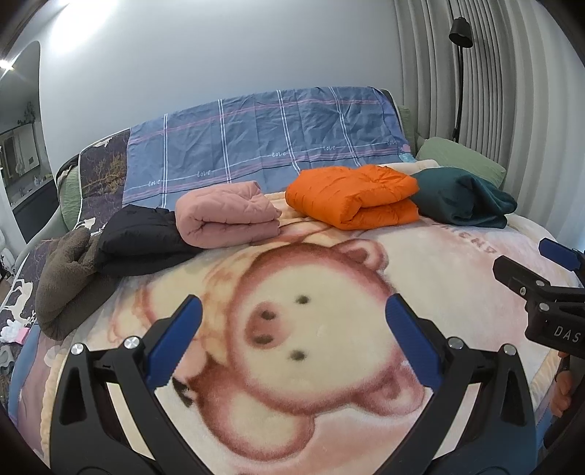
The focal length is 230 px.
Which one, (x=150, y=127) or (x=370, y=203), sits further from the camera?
(x=150, y=127)

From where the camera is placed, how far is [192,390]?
0.20 m

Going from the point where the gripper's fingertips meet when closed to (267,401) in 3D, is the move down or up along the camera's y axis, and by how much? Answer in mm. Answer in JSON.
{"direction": "down", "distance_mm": 152}

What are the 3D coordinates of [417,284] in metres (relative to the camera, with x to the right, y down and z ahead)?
(0.193, 0.081, 0.300)

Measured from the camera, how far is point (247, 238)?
45.0 cm

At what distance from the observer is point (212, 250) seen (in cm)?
43.6

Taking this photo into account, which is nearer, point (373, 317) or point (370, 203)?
point (373, 317)

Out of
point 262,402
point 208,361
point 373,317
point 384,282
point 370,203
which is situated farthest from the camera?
point 370,203

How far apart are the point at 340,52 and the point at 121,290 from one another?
1.60m

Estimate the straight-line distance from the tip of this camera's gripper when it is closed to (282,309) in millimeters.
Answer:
193

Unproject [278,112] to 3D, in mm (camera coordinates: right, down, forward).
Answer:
(-70, -608, 1034)

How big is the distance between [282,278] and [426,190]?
0.42 metres

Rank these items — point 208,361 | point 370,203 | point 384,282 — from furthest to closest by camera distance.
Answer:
point 370,203 → point 384,282 → point 208,361

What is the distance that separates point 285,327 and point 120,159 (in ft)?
4.05

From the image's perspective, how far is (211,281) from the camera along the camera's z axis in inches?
14.26

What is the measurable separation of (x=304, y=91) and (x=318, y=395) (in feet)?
4.15

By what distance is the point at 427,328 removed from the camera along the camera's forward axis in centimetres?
7.4

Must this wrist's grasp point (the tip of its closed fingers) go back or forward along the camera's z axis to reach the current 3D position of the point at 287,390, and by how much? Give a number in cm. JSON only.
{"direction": "forward", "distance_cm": 7.4}

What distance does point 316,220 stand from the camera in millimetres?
525

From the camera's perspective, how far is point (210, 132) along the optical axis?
3.236ft

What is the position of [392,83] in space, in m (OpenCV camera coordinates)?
(0.715, -1.062, 1.229)

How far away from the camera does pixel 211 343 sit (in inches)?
10.37

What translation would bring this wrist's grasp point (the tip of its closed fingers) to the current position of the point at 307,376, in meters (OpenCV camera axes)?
(0.017, 0.131, 0.086)

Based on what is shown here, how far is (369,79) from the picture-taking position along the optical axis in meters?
1.19

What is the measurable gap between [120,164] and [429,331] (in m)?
1.35

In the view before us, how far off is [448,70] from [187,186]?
1.61 meters

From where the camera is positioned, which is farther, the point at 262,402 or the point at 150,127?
the point at 150,127
